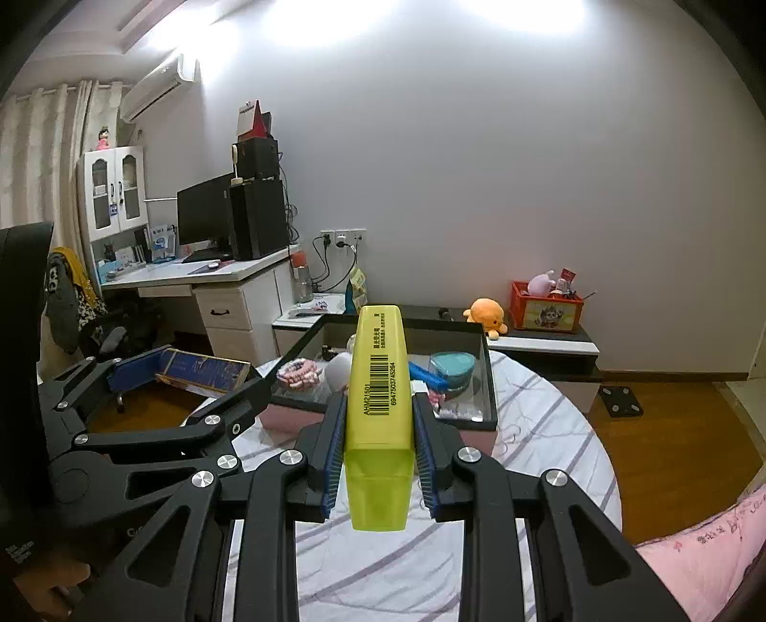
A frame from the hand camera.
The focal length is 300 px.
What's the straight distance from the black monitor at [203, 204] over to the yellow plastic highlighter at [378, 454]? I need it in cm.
Roughly 178 cm in a straight line.
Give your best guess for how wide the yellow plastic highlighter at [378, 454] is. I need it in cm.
Looks like 2 cm.
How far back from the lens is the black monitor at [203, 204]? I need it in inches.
About 54 in.
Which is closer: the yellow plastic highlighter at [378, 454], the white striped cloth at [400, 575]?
The yellow plastic highlighter, I think.
